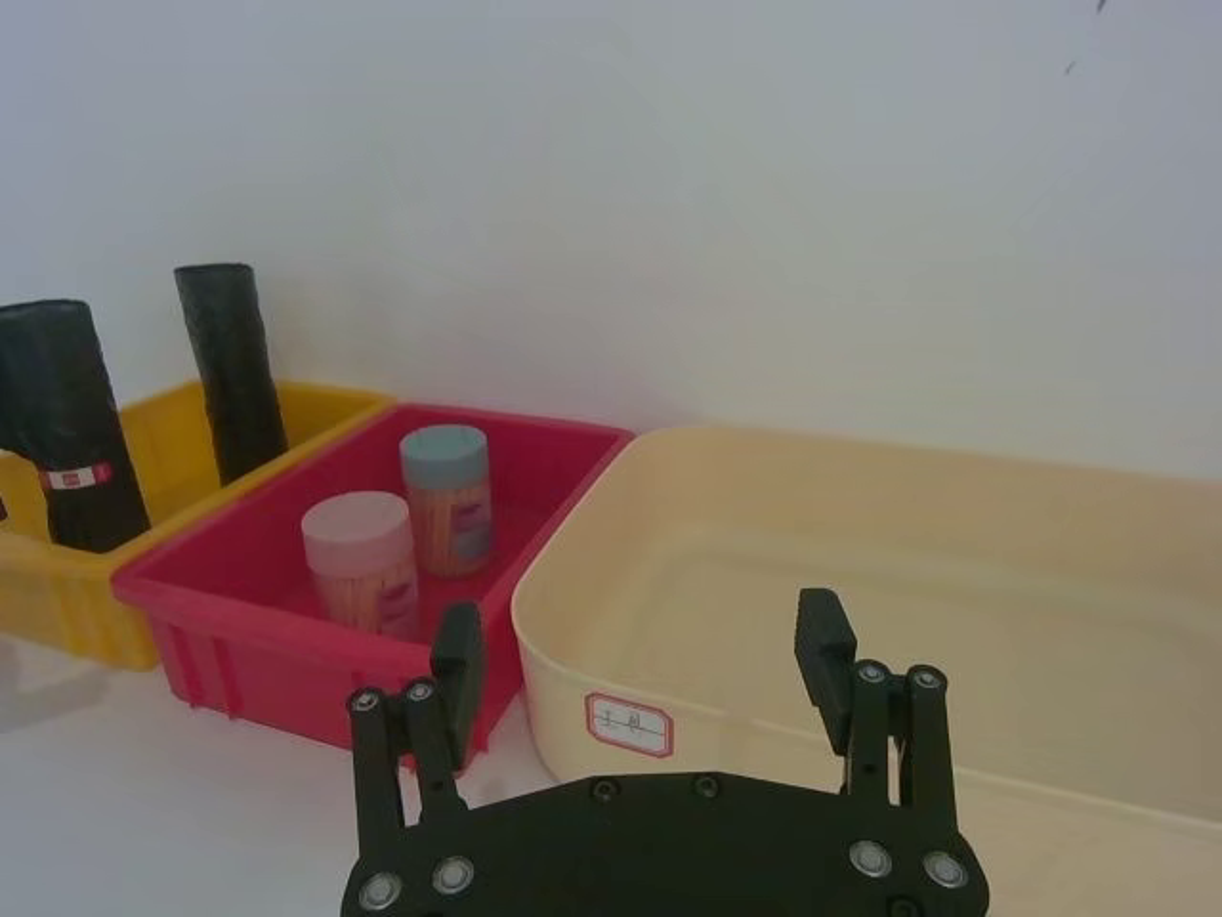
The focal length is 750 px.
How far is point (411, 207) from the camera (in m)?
0.49
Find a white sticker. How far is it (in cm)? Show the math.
Location: (631, 723)
Endpoints: (586, 713), (673, 737)
Size in the image = sqrt((673 - 586)^2 + (737 - 713)^2) = 90 px
True size ≈ 3.1 cm
Depth = focal length * true size / size in the image = 750 * 3.1 / 90 = 25.8 cm
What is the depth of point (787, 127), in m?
0.40
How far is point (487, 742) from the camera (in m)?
0.33
